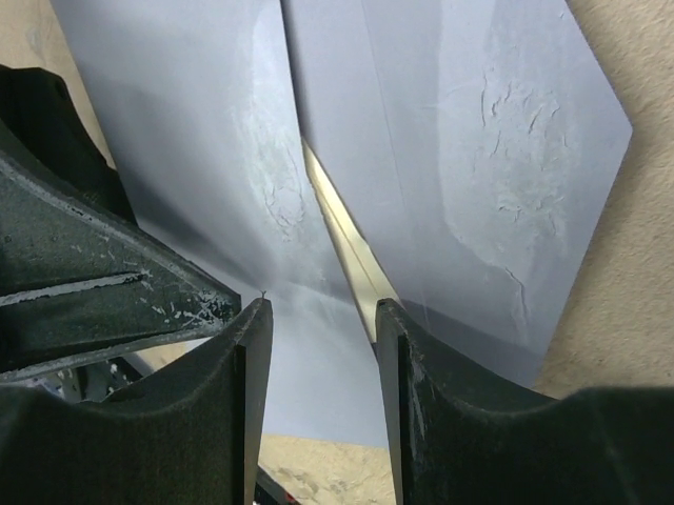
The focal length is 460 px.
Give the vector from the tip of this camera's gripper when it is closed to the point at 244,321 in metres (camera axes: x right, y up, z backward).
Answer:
(-0.022, 0.008, 0.016)

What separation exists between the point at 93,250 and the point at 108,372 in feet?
0.742

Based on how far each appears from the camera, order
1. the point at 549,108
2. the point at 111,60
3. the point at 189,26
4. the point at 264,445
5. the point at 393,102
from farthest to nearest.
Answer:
the point at 264,445 > the point at 111,60 > the point at 189,26 > the point at 393,102 > the point at 549,108

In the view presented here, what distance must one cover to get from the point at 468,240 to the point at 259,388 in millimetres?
70

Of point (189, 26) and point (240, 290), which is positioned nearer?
point (189, 26)

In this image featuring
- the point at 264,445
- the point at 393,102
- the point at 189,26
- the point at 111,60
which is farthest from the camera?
the point at 264,445

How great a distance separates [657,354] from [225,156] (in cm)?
14.5

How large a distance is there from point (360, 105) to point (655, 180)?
0.075 meters

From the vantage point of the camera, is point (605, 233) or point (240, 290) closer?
point (605, 233)

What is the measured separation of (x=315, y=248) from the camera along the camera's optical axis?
0.163 metres

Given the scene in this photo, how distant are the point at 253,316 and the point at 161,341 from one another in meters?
0.034

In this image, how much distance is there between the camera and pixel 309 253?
16.5cm

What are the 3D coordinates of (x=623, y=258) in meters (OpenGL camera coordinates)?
(0.067, -0.001, -0.107)

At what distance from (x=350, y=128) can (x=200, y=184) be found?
2.85 inches

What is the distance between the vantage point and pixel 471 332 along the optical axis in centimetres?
13.9

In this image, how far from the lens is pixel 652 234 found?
10.2 cm

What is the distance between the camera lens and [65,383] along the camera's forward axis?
1.177 ft

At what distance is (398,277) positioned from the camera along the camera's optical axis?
14.8 cm

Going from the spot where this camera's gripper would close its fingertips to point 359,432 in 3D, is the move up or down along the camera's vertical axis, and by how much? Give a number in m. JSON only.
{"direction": "down", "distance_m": 0.048}

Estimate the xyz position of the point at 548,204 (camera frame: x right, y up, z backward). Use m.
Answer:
(0.052, 0.012, -0.112)

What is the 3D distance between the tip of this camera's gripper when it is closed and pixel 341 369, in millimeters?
39

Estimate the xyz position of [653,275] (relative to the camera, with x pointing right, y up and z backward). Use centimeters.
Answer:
(7.2, -0.5, -10.5)

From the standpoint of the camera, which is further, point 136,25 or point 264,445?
point 264,445

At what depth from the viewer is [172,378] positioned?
0.291 ft

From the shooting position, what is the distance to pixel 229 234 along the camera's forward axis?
183mm

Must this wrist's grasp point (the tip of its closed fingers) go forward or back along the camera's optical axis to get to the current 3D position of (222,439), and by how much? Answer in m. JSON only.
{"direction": "back", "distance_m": 0.068}

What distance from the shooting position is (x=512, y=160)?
11.3cm
